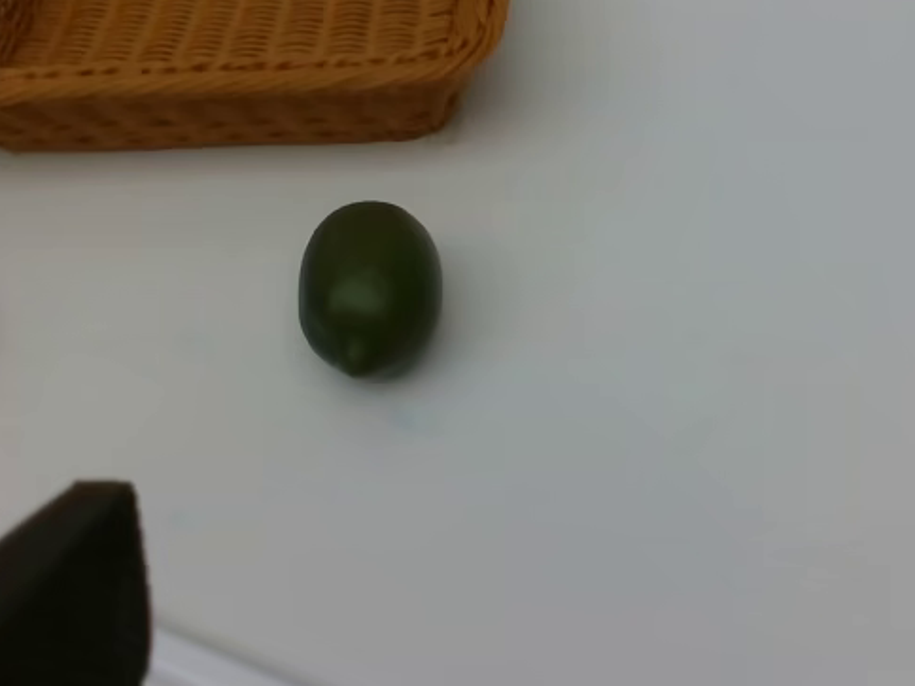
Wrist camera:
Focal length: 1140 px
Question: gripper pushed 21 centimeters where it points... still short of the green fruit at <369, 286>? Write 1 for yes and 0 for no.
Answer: 1

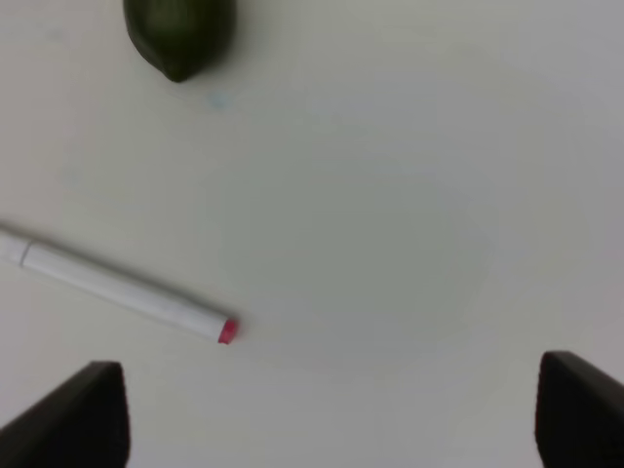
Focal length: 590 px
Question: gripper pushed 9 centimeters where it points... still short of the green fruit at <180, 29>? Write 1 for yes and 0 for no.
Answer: 1

